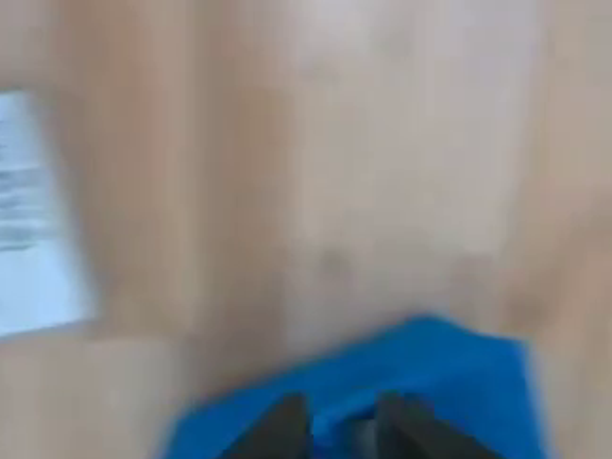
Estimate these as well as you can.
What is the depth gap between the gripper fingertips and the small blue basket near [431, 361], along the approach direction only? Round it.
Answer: 11 centimeters
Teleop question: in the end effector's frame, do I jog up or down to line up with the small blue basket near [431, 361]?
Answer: Down
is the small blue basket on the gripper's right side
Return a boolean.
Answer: True
